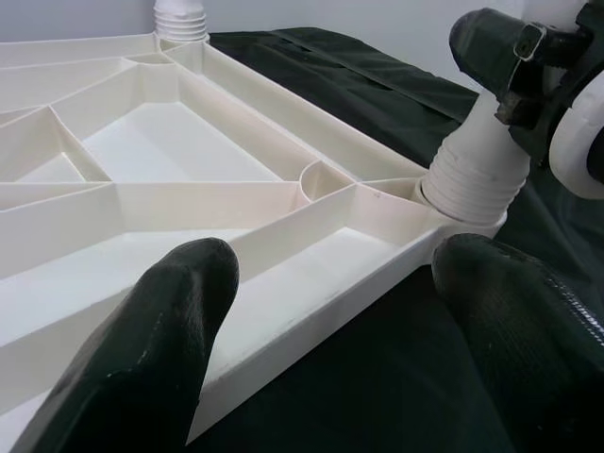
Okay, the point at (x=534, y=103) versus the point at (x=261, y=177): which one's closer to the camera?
Looks like the point at (x=534, y=103).
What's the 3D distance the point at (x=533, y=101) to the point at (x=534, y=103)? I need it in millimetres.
Just about 1 mm.
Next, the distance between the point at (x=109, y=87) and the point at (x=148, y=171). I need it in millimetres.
Around 90 mm.
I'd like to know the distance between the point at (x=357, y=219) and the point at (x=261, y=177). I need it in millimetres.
My estimate is 75 mm.
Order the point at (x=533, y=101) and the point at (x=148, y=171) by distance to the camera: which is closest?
The point at (x=533, y=101) is closer to the camera.
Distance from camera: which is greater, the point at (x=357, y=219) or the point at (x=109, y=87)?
The point at (x=109, y=87), by depth.
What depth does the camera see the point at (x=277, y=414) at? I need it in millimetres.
Estimated at 151 mm.
